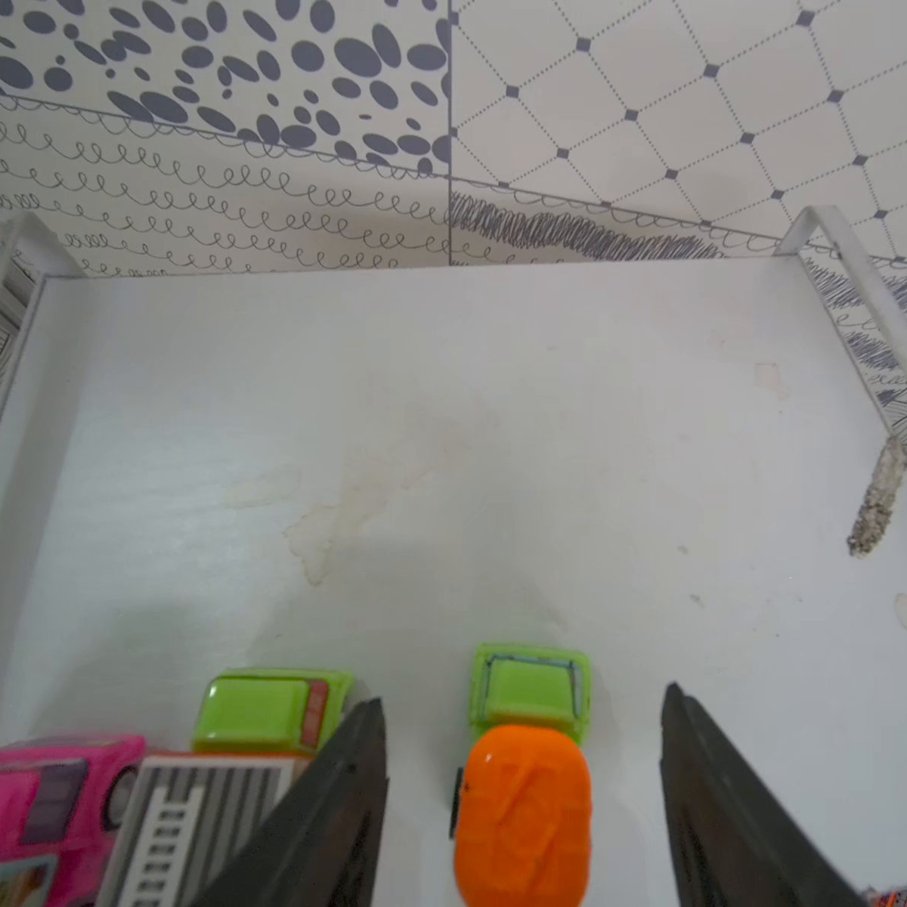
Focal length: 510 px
In the image from the wrist camera, what shift lines the gripper up on the pink truck @ (7, 810)? (Unit: centimetres) Say it as you would aloud.

Nine centimetres to the left / one centimetre down.

In the image from the wrist camera, what shift lines the gripper up on the white ladder @ (168, 831)? (Unit: centimetres) Say it as you would aloud.

Six centimetres to the left / zero centimetres down.

In this picture, how far from the camera is the white ladder @ (168, 831)? (Unit: centimetres) Say it as you would aloud.

Eight centimetres.

Find the depth of the pink truck @ (7, 810). (Unit: centimetres) Say it as you would aloud.

Nine centimetres.

Are my finger tips less than 2 centimetres off from the orange-and-green truck @ (525, 787)? Return a boolean.

True

